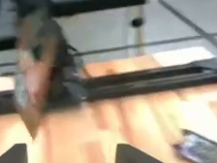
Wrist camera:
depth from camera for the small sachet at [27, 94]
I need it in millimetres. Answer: roughly 165 millimetres
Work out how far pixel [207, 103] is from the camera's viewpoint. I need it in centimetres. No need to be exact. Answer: roughly 68 centimetres
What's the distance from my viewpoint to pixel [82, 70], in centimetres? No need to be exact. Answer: roughly 80 centimetres
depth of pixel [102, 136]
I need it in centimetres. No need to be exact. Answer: roughly 60 centimetres
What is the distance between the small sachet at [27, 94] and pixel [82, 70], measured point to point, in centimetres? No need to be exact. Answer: roughly 64 centimetres
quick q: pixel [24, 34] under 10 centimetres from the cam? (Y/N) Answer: N
